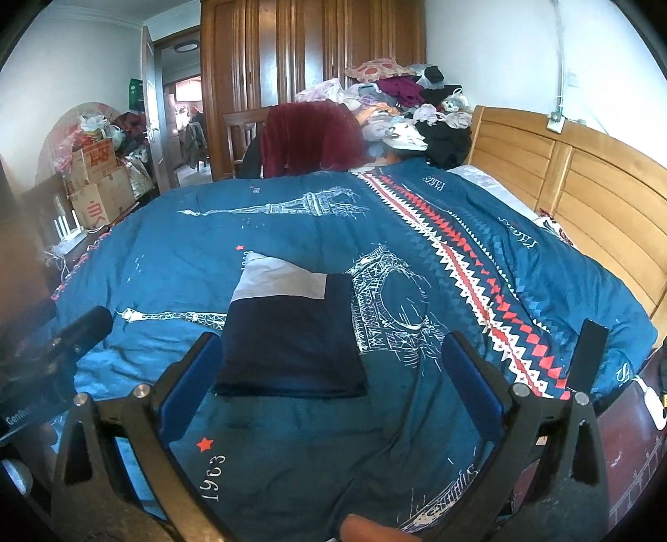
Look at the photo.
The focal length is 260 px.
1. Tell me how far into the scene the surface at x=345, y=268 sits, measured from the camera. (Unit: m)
around 0.638 m
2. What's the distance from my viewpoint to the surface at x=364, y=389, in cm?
around 38.3 cm
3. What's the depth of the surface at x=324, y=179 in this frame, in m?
around 1.299 m
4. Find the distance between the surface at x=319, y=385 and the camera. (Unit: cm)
around 37.4 cm
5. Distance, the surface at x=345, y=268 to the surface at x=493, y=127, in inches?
around 46.9 in
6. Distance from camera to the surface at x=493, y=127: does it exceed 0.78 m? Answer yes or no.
yes
